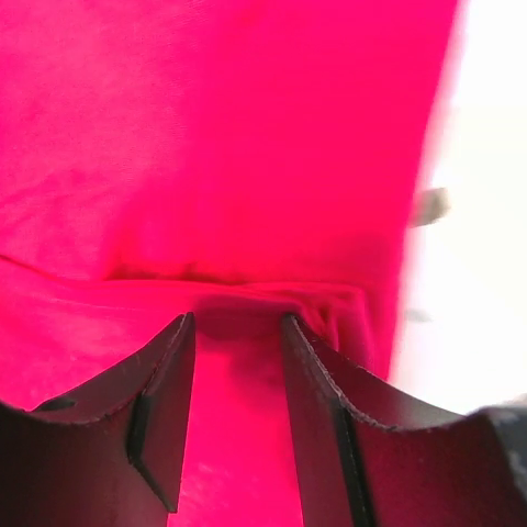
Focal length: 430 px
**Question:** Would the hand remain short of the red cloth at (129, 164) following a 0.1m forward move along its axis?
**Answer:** no

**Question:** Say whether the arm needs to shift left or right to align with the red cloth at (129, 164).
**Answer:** left

